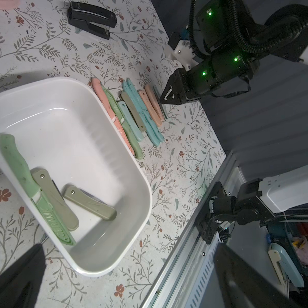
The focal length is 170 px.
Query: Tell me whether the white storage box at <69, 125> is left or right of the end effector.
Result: Left, no doubt.
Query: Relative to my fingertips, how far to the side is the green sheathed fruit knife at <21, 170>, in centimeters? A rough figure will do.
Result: Just about 15 centimeters to the left.
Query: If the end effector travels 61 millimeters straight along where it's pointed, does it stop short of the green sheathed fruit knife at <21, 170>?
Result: Yes
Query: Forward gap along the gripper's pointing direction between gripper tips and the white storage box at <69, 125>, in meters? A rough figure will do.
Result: 0.23 meters.
